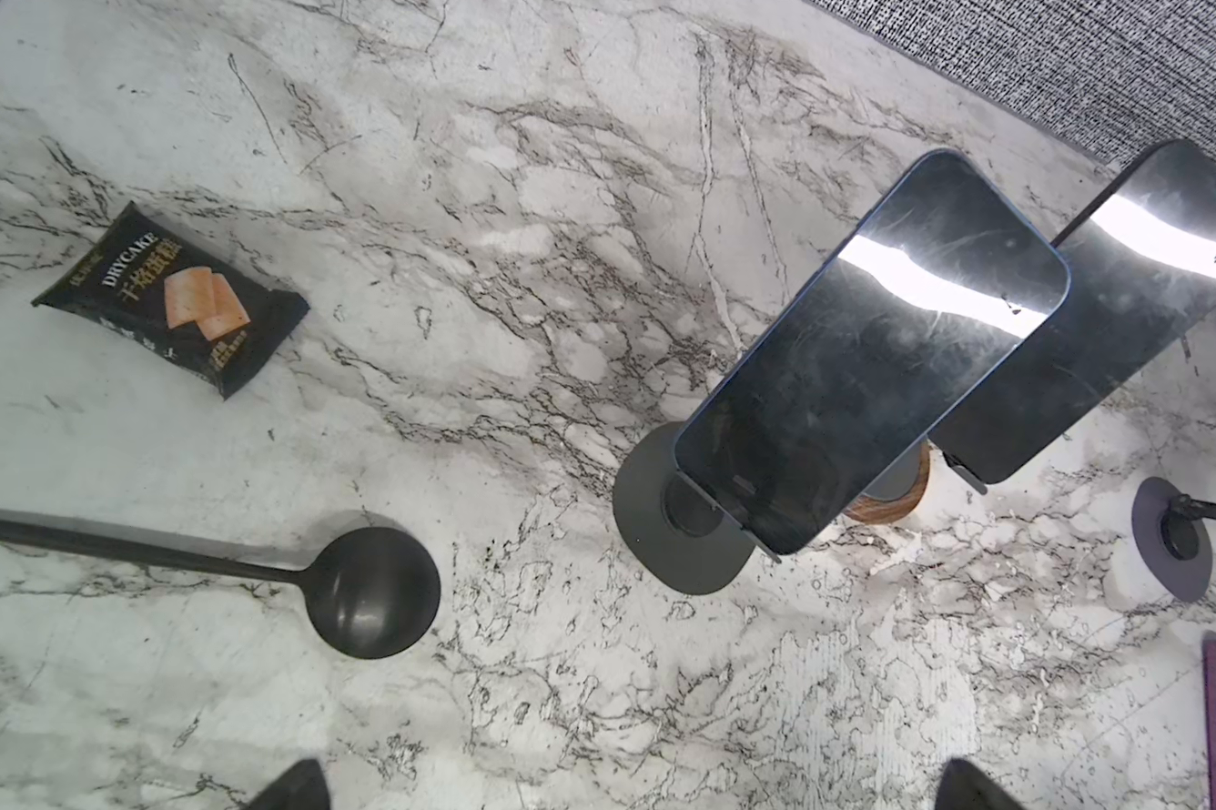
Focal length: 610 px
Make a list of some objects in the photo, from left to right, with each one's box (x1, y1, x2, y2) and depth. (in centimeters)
black snack packet: [33, 202, 309, 399], 23.7 cm
black phone stand: [613, 422, 755, 595], 30.9 cm
black smartphone: [674, 151, 1069, 554], 21.3 cm

